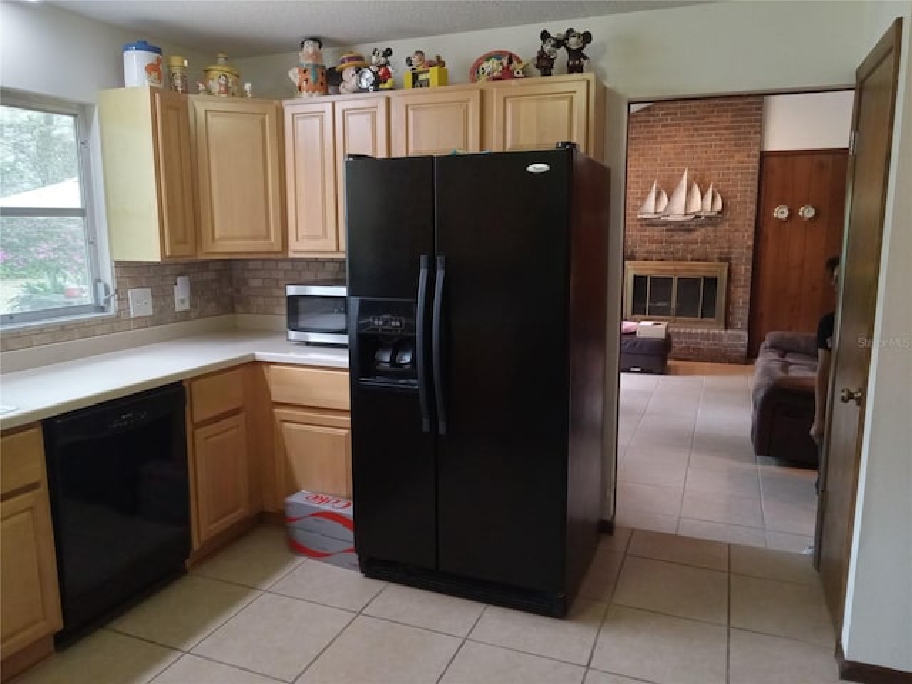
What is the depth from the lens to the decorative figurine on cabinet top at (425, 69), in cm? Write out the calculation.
Opposite edges: (405, 75), (447, 75)
True span across the line of sight ≈ 20.0 cm
Span in the image = 447 - 405 = 42 px
Focal length ≈ 670 px
Depth = focal length × true span / span in the image = 670 × 20.0 / 42 = 319.0 cm
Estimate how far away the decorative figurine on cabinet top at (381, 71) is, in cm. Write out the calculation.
Opposite edges: (381, 48), (382, 89)
True span across the line of sight ≈ 19.8 cm
Span in the image = √((382 - 381)² + (89 - 48)²) = 41 px
Depth = focal length × true span / span in the image = 670 × 19.8 / 41 = 323.6 cm
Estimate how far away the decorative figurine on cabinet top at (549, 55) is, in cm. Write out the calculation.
Opposite edges: (549, 32), (541, 76)
True span across the line of sight ≈ 19.7 cm
Span in the image = √((549 - 541)² + (76 - 32)²) = 45 px
Depth = focal length × true span / span in the image = 670 × 19.7 / 45 = 293.3 cm
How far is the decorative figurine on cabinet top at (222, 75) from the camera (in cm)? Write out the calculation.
Opposite edges: (222, 53), (222, 96)
True span across the line of sight ≈ 20.9 cm
Span in the image = 96 - 53 = 43 px
Depth = focal length × true span / span in the image = 670 × 20.9 / 43 = 325.7 cm
